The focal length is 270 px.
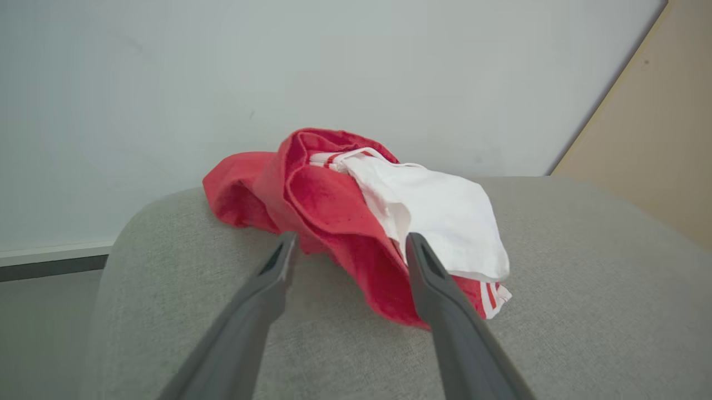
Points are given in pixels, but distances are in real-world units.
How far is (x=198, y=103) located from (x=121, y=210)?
10.18 inches

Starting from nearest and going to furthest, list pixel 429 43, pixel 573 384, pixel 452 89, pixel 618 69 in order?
1. pixel 573 384
2. pixel 429 43
3. pixel 452 89
4. pixel 618 69

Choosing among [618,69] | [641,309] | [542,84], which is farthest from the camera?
[618,69]

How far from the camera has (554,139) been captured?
38.64 inches

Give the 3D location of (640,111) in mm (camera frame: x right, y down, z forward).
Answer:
(858, -326, 759)

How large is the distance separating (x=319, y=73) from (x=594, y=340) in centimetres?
55.0

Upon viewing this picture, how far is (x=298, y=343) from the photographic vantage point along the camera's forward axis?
0.181 metres

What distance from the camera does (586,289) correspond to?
270mm

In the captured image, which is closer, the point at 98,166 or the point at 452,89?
the point at 98,166

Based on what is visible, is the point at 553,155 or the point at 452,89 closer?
the point at 452,89

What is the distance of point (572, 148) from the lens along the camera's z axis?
0.967 m

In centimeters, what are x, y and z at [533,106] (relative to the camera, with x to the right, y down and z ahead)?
(55.2, -35.4, 81.8)

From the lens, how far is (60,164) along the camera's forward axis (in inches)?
16.39

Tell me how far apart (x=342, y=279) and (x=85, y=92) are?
480 mm

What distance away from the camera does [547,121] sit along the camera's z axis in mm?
896

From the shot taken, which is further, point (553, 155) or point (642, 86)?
point (553, 155)

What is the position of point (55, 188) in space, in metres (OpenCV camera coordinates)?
(-0.504, -0.055, 0.433)

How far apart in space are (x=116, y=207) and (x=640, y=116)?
136.3 centimetres

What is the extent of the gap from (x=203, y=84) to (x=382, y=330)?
476 millimetres

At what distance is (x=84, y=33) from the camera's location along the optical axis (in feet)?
1.124

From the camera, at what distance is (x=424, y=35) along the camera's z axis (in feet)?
1.792

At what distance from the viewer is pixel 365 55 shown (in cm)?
52.4

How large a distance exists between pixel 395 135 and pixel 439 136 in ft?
0.471
